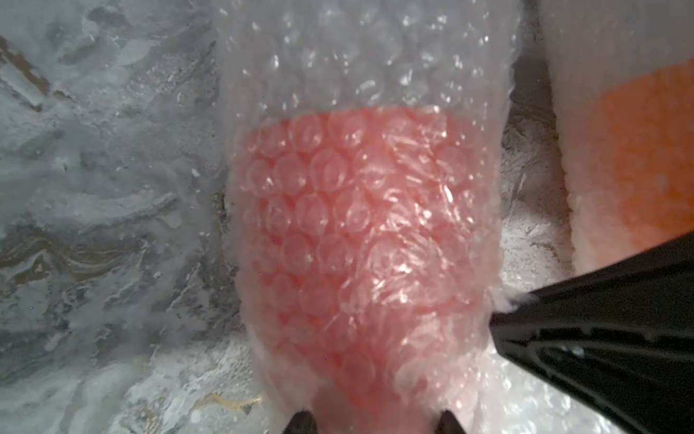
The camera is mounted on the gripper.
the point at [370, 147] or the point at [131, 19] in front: point at [370, 147]
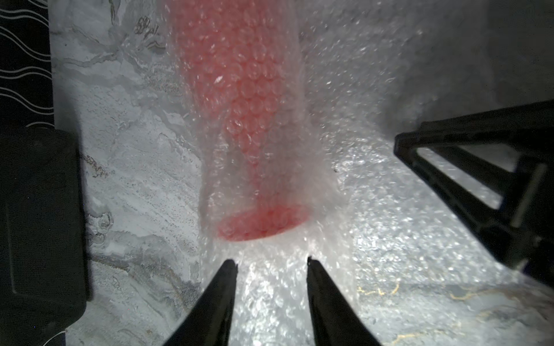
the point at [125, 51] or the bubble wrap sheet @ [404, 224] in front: bubble wrap sheet @ [404, 224]
